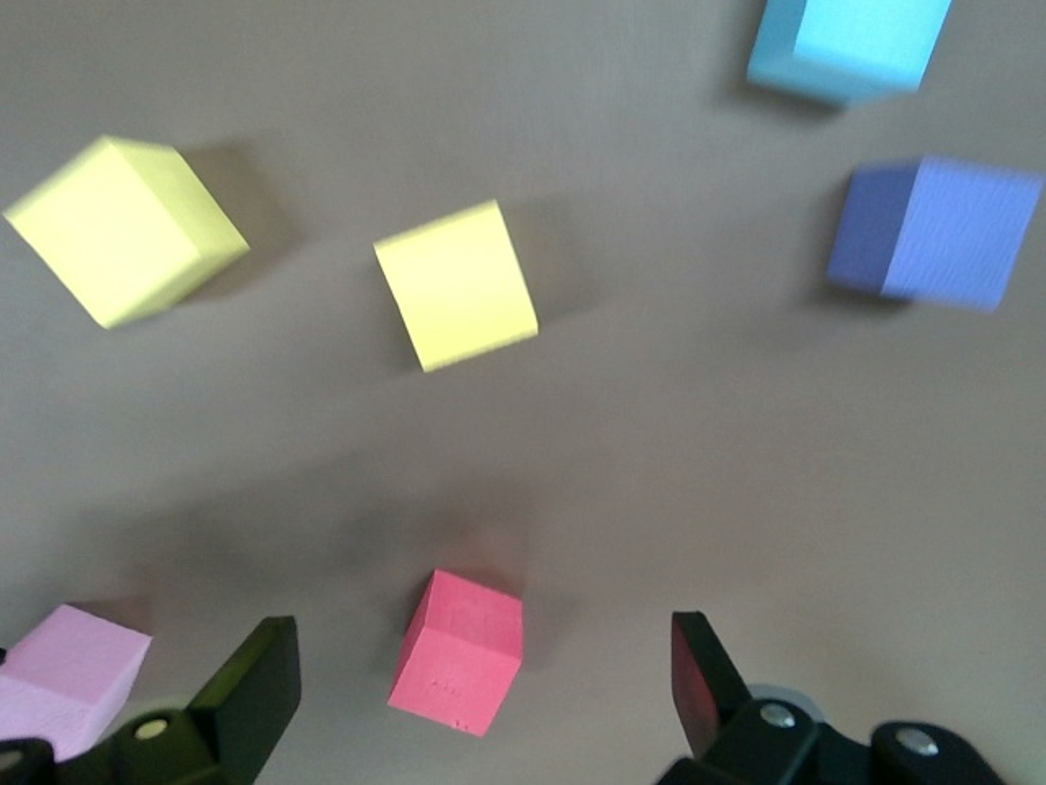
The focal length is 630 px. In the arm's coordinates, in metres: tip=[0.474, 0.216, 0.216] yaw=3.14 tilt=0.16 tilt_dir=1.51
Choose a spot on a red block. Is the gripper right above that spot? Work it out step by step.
Red block: pixel (458, 650)
Where the gripper would land: (508, 394)
Gap right in the picture ~ -0.029 m
Gap up in the picture ~ -0.133 m
Picture right, in the arm's axes = (cos(yaw), sin(yaw)) = (cos(3.14), sin(3.14)) = (-1.000, 0.002)
Picture up, in the arm's axes = (-sin(yaw), cos(yaw)) = (-0.002, -1.000)
Move = gap right * picture right + gap up * picture up = -0.029 * (-1.000, 0.002) + (-0.133) * (-0.002, -1.000) = (0.029, 0.133) m
Target = tip + move = (0.474, 0.216) + (0.029, 0.133) = (0.503, 0.349) m
Length of the move = sqrt(0.029**2 + 0.133**2) = 0.136 m
Lined up (within 0.02 m)? 0.136 >= 0.02, so no
